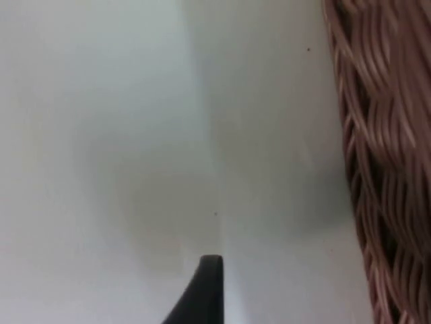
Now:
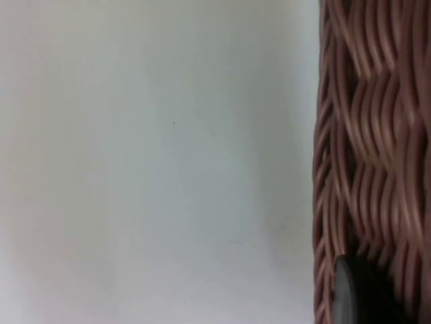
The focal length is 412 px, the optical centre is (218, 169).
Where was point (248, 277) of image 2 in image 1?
out of view
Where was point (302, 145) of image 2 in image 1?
out of view
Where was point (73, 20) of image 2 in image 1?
out of view
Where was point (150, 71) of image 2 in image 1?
out of view
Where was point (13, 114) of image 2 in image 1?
out of view
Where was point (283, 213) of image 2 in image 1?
out of view
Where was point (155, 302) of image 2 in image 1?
out of view
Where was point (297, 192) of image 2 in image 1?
out of view
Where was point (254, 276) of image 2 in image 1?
out of view
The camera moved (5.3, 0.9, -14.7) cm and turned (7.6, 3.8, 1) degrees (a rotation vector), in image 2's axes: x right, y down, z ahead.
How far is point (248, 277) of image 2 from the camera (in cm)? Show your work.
Same point in image 1: out of view, so can't triangulate
Depth ≈ 31.5 cm
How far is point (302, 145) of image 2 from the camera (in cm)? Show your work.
Same point in image 1: out of view, so can't triangulate
Depth ≈ 33.8 cm
